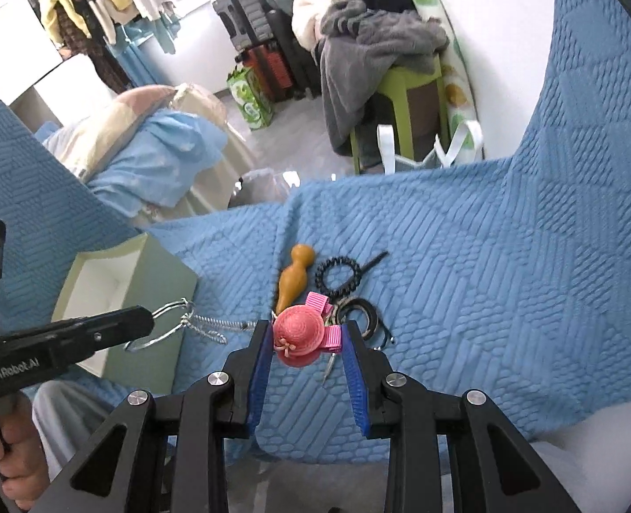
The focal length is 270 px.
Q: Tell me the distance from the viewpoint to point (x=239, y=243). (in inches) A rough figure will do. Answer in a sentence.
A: In this image, the depth of point (x=239, y=243) is roughly 15 in.
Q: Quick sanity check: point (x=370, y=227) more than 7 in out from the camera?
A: Yes
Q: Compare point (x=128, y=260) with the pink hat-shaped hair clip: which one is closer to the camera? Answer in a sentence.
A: Of point (x=128, y=260) and the pink hat-shaped hair clip, the one in front from the camera's view is the pink hat-shaped hair clip.
